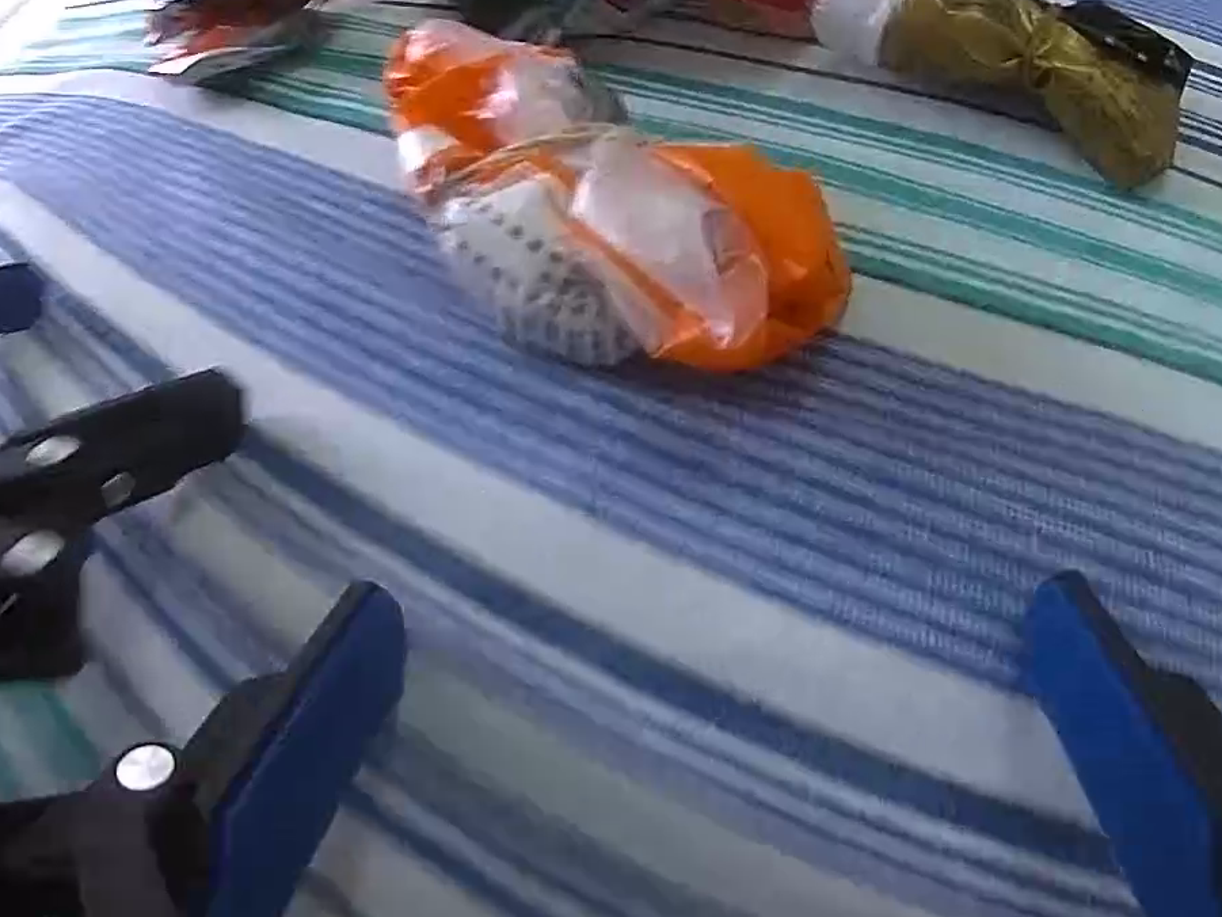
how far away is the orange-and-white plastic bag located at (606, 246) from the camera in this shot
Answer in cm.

Around 12.9 centimeters.

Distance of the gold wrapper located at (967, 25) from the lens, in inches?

Around 6.5 inches.

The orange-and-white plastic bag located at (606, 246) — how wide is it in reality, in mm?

Around 41 millimeters.

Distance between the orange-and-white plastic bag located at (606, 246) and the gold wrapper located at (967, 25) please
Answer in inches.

Around 3.9 inches.

